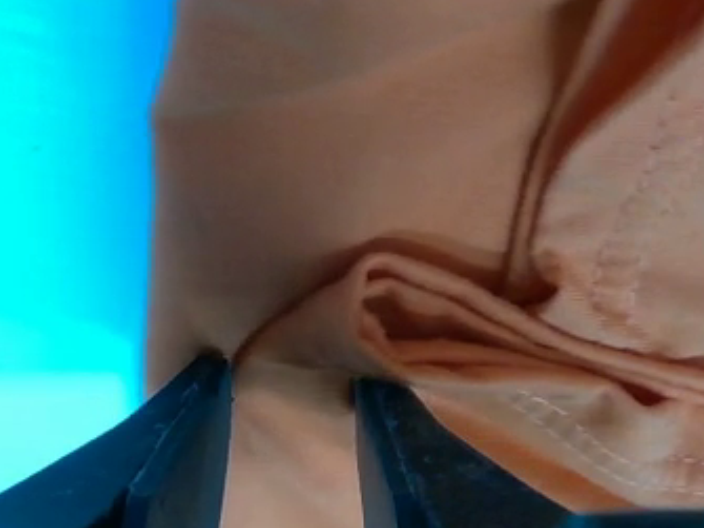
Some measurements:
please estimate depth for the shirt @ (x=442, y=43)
9.8 centimeters

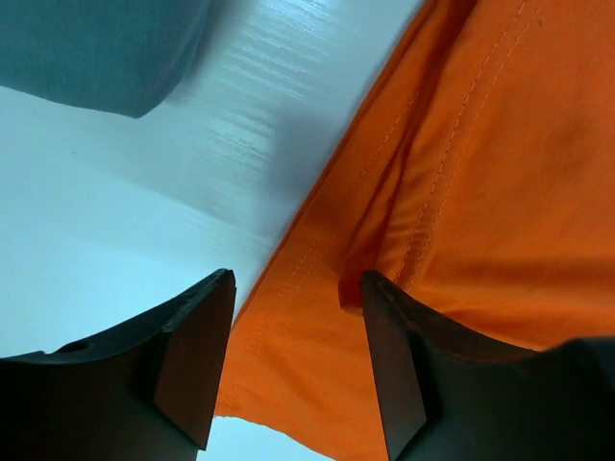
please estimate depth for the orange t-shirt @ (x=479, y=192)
14.2 centimeters

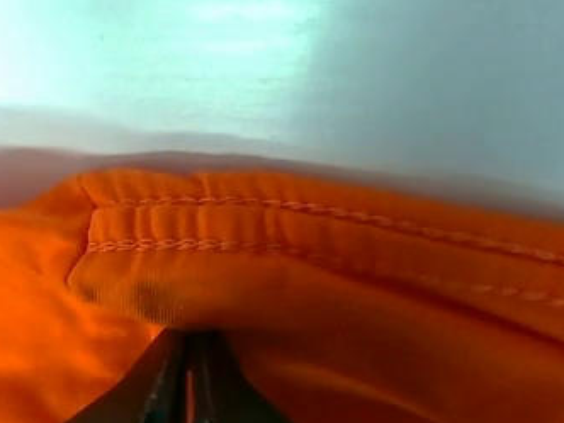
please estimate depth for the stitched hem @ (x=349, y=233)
10.8 centimeters

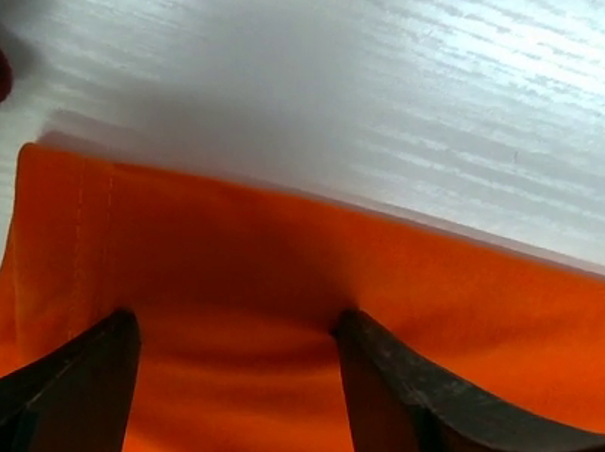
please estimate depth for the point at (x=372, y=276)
14.5 centimeters

